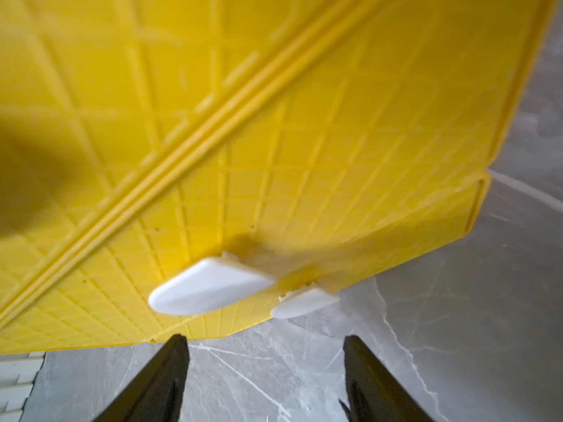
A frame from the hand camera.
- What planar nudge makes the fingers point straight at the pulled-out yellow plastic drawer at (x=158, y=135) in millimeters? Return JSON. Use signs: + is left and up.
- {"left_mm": 19, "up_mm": 80}
